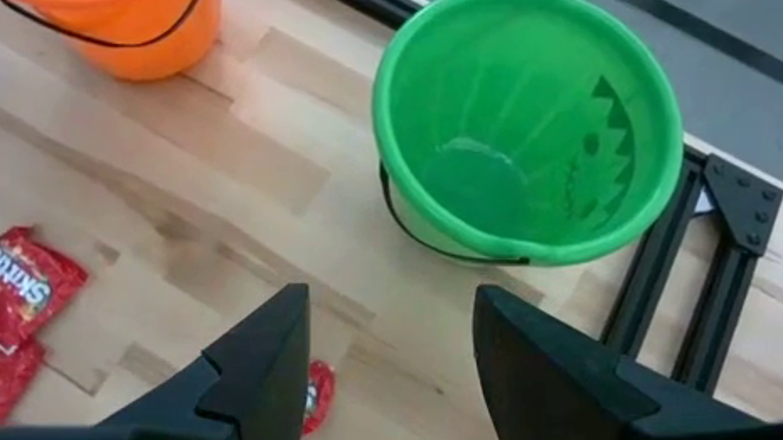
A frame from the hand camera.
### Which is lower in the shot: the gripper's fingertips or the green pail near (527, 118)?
The gripper's fingertips are lower in the shot.

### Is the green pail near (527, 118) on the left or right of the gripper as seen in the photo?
Right, judging by the image.

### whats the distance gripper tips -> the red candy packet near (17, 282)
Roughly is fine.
It's 35 cm.

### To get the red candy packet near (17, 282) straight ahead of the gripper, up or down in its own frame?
The gripper should go down.

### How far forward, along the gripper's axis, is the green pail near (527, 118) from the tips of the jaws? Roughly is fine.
Close to 30 cm.

